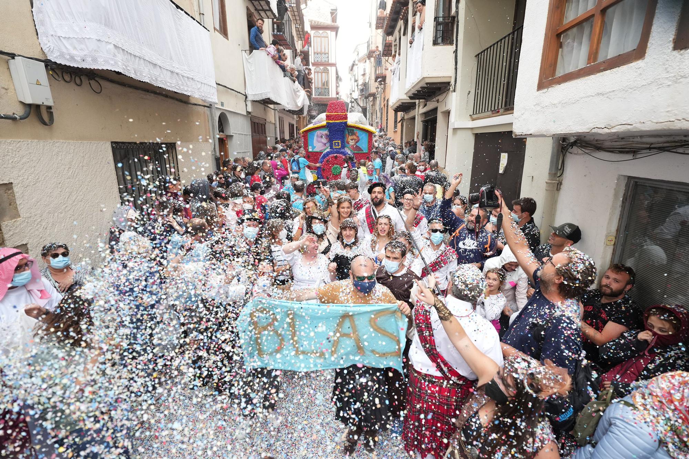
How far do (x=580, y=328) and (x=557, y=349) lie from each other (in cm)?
21

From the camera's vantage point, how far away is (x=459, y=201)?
194 inches

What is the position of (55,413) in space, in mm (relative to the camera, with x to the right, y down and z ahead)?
(-1932, 1227, 2152)

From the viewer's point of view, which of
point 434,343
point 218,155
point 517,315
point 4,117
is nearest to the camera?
point 434,343

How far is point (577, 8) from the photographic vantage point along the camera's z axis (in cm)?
328

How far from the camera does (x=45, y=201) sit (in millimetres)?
3947

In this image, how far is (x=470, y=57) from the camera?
8875mm

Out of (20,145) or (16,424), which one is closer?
(16,424)

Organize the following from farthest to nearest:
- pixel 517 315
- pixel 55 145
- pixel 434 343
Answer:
1. pixel 55 145
2. pixel 517 315
3. pixel 434 343

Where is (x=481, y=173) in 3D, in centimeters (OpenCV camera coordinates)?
(382, -156, 898)

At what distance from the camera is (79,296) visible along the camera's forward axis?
8.71 feet

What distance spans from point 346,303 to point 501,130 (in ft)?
21.7

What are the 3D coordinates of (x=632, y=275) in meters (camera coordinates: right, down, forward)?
(2.51, 0.40, 2.81)

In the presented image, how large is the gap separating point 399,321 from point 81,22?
5037 millimetres

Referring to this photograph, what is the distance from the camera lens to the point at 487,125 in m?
8.02

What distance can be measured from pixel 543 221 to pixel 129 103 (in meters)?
7.21

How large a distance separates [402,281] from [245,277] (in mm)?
1667

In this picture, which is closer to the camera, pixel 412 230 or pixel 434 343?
pixel 434 343

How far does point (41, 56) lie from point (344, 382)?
5016mm

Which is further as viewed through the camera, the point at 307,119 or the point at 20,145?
the point at 307,119

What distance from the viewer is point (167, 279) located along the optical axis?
3.32 meters

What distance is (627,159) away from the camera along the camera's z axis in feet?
11.8

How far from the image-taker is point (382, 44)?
25219 mm
